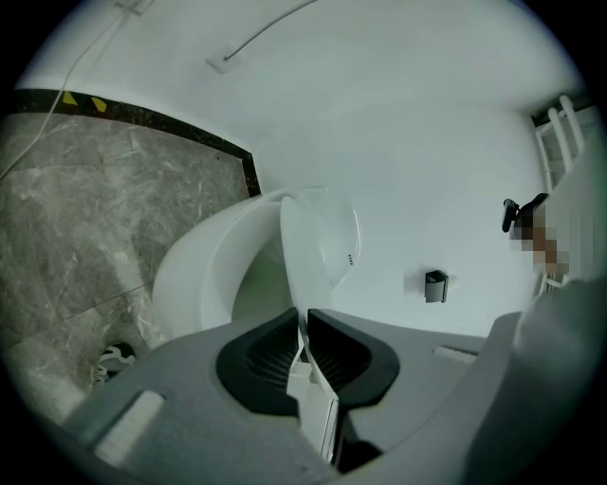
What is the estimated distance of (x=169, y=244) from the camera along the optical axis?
40.9cm

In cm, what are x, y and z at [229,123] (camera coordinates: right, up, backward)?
(-38.2, 60.8, -56.7)

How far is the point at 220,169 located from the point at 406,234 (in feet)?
3.65

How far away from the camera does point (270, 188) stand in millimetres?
946

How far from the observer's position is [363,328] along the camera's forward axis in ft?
0.23

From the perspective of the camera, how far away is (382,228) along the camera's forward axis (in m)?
0.76

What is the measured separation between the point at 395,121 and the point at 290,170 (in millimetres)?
720

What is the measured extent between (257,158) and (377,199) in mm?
865

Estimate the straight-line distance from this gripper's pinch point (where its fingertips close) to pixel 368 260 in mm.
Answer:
813

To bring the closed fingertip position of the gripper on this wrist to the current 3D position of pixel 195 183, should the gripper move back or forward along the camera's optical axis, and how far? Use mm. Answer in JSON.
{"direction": "forward", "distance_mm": 426}

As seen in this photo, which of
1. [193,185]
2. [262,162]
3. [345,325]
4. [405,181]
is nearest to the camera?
[345,325]

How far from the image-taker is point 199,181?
556 mm

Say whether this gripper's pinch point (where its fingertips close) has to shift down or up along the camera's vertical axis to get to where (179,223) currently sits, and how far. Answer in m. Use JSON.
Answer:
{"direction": "up", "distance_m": 0.124}

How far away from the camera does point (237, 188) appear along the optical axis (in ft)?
2.60

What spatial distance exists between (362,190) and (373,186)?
6.6cm

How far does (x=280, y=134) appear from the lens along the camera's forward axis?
0.80 metres

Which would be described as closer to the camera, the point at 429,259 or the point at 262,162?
the point at 429,259

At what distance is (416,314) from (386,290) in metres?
0.31

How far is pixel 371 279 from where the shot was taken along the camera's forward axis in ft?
2.73

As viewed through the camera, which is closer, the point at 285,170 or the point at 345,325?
the point at 345,325

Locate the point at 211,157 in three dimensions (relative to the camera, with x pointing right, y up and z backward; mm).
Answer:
(-484, 444, -623)

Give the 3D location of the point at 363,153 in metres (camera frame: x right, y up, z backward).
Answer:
(0.351, 0.506, -0.718)

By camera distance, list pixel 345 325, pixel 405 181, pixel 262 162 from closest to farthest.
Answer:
pixel 345 325 → pixel 405 181 → pixel 262 162

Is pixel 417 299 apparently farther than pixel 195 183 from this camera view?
Yes

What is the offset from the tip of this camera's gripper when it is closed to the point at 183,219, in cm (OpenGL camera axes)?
(-48.7, 14.1, -36.4)

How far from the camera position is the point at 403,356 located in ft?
0.14

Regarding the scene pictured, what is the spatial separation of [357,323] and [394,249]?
2.787 ft
